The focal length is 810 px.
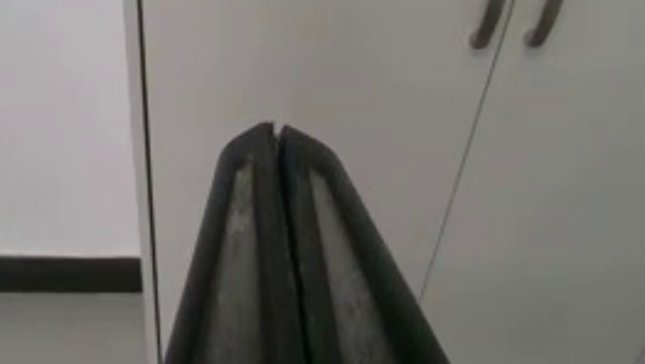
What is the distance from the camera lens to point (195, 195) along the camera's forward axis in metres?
0.70

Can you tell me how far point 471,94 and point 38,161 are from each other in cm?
63.9

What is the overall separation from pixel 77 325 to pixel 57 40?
472mm

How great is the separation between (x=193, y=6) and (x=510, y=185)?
0.34 meters

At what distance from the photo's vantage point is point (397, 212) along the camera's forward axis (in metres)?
0.76

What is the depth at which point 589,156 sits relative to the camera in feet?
2.41

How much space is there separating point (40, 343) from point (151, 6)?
76.7 cm

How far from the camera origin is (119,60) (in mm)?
934

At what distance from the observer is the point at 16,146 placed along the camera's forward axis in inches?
40.85

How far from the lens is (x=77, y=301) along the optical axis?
4.011ft

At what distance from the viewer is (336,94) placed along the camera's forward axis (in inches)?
25.56

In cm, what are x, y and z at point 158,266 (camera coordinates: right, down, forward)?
(-15.8, 8.0, 75.6)

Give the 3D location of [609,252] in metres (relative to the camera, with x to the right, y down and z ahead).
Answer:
(0.276, 0.068, 0.832)

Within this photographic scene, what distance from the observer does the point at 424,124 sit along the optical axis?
688mm

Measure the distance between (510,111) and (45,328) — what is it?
810mm

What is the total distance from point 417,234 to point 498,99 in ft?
0.56

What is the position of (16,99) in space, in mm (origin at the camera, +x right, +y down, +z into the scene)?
(-390, -106, 983)

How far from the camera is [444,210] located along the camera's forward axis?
30.20 inches
